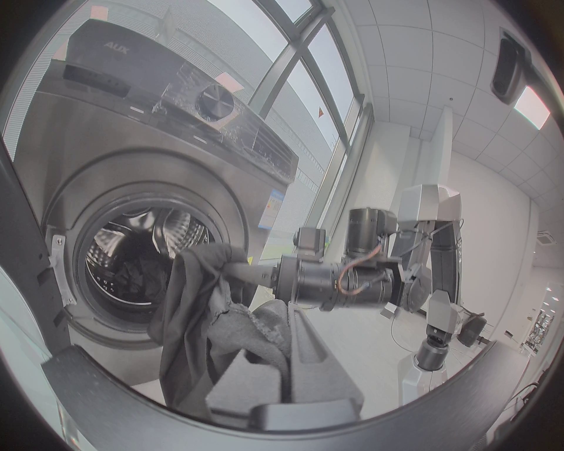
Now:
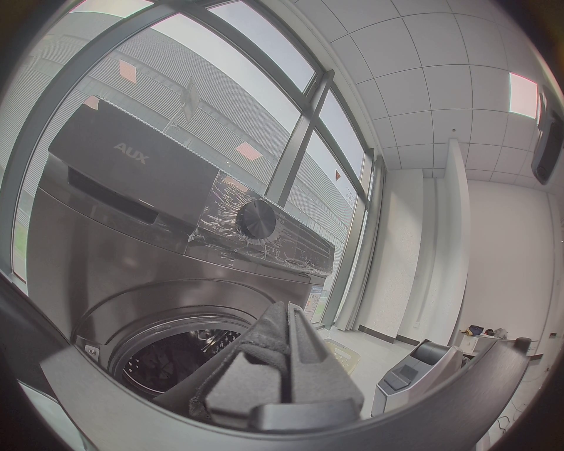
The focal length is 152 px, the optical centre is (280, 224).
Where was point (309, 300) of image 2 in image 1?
[269, 203]
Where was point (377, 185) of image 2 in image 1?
[361, 132]
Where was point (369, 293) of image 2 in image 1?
[339, 234]
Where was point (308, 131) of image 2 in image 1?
[292, 59]
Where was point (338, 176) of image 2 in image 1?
[321, 114]
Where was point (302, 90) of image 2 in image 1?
[294, 20]
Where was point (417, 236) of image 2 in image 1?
[392, 188]
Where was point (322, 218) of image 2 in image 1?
[298, 152]
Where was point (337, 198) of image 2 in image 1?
[317, 136]
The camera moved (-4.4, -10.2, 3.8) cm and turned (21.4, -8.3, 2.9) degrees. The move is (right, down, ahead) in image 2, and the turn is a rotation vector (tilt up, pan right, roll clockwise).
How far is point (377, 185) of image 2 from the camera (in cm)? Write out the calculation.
In image 1: (361, 132)
Lens distortion: too large to triangulate
Estimated depth ≈ 219.8 cm
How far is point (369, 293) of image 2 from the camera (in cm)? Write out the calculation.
In image 1: (339, 234)
Lens distortion: too large to triangulate
Estimated depth ≈ 196.4 cm
